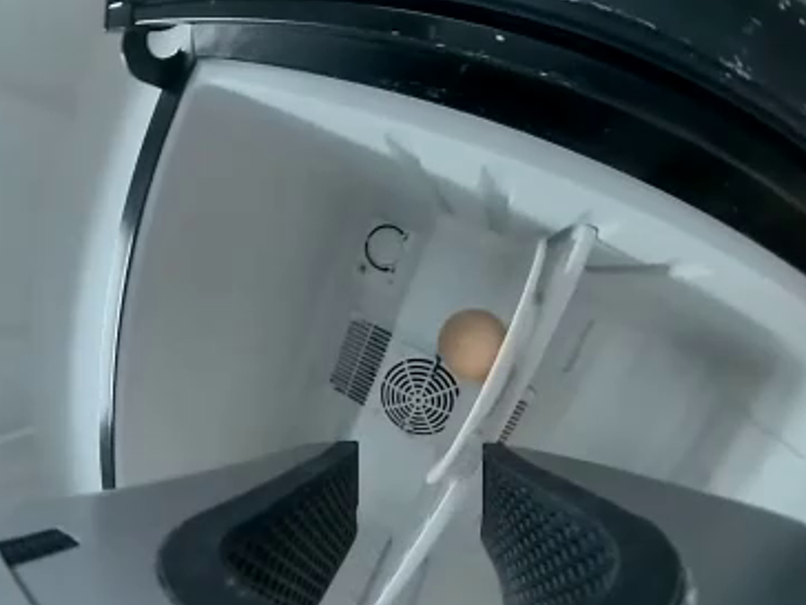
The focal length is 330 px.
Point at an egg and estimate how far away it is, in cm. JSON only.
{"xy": [468, 342], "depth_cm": 17.7}
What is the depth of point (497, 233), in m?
0.30
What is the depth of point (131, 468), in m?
0.18
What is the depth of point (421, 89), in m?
0.10
